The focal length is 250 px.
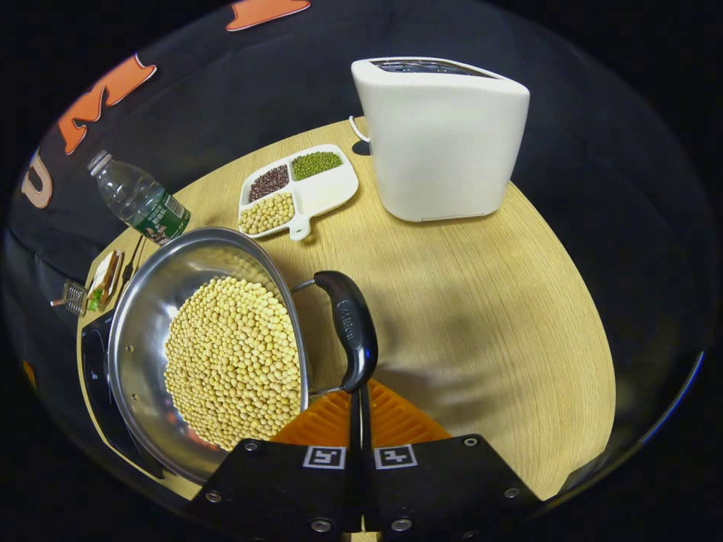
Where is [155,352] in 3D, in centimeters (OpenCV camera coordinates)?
(-23.9, 10.0, 19.7)

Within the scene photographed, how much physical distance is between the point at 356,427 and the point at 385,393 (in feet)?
0.100

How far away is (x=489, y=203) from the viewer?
17.8cm

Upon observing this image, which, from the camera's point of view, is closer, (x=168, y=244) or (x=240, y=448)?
(x=240, y=448)

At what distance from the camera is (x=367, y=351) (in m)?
0.105

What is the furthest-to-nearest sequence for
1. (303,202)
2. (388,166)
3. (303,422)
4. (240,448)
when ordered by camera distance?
(303,202), (388,166), (303,422), (240,448)

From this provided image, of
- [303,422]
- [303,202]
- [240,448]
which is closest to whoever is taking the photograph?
[240,448]

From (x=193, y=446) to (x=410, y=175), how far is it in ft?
1.071

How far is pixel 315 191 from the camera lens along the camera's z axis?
241 millimetres

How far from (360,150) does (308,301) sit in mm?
224

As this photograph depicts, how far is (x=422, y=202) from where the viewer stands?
18.0 cm

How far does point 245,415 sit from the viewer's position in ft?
0.504

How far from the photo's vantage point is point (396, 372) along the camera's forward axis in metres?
0.156

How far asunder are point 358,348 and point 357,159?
259mm

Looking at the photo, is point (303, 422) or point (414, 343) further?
point (414, 343)

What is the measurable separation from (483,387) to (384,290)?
0.110 metres

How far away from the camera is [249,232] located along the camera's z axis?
9.10 inches

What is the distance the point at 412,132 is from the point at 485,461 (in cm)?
17.7

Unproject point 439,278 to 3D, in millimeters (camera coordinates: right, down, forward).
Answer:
(59, 6, 182)

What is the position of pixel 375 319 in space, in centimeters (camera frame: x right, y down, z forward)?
(1.1, 4.0, 17.8)

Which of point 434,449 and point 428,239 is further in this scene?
point 428,239

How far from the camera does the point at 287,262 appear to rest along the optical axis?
0.726ft

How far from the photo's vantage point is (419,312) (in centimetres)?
17.3
